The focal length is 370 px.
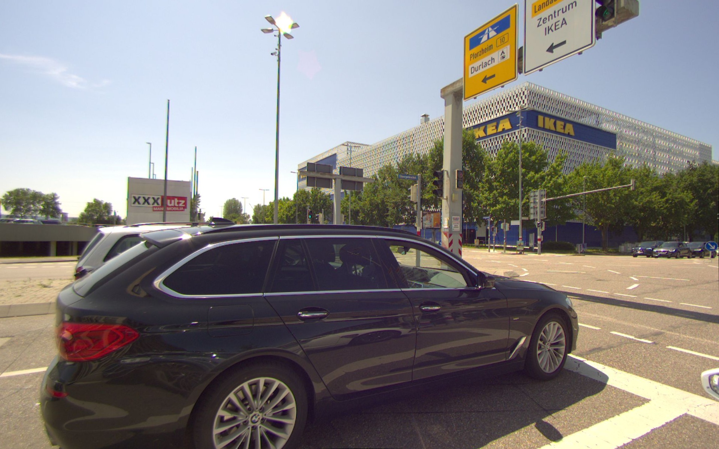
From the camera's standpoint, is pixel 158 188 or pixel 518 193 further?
pixel 518 193

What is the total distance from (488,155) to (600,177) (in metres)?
17.9

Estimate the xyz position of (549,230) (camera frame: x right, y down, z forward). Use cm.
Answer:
(3610, 58, 7108)

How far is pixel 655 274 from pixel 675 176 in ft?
243

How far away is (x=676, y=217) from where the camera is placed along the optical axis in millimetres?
59441

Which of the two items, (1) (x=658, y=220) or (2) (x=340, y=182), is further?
(1) (x=658, y=220)

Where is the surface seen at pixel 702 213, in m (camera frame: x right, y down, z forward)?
(59.70, -2.38, 64.71)

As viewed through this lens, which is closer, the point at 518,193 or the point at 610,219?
the point at 518,193

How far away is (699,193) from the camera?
66150 millimetres

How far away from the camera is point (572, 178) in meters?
53.7

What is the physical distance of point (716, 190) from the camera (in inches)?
2547

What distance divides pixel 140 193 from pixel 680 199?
72983 millimetres

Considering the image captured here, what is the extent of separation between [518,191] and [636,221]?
71.9 feet

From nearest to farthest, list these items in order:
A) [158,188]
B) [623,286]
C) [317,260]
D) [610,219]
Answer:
[317,260] → [623,286] → [158,188] → [610,219]

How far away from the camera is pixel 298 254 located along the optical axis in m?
2.58

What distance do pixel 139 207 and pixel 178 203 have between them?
3078mm

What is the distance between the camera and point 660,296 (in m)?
8.25

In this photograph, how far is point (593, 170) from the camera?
2018 inches

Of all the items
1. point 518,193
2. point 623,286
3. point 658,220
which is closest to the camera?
point 623,286

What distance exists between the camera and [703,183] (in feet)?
216

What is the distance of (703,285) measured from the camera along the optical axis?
10.4 metres

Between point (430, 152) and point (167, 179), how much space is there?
45.0 metres

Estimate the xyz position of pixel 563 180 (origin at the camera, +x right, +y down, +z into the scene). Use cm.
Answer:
(2666, -589, 4894)
